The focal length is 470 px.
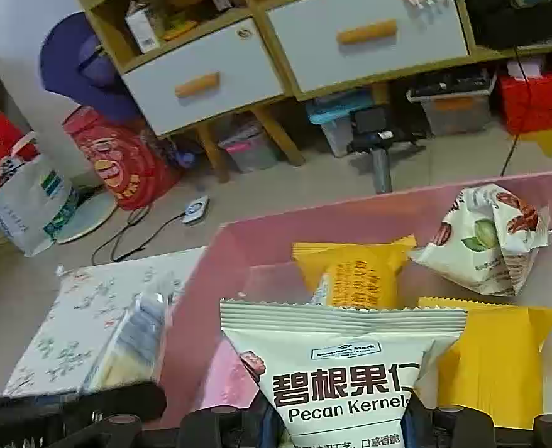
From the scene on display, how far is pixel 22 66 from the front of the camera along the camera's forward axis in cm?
145.8

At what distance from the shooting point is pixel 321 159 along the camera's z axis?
3.699 ft

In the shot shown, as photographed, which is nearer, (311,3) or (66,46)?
(311,3)

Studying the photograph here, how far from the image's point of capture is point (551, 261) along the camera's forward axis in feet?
0.78

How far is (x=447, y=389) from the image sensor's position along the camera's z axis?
167 millimetres

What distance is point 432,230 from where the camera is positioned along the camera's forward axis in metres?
0.28

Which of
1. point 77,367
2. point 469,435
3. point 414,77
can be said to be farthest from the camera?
point 414,77

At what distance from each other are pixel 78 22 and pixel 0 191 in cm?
63.3

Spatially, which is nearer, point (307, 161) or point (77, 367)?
point (77, 367)

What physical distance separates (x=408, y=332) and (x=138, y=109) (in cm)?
121.1

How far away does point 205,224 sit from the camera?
1125 millimetres

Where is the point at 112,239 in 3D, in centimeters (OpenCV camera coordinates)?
(-48.3, 3.5, 131.8)

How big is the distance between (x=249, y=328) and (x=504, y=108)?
928 millimetres

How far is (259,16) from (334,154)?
0.38 m

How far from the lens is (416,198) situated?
0.27 meters

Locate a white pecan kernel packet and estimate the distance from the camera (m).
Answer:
[346, 387], 0.111 m

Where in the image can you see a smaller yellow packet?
[351, 269]

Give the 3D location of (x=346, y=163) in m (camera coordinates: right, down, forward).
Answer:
(0.160, -0.141, 1.068)

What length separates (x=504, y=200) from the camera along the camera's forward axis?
0.21m

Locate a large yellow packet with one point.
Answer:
[493, 368]
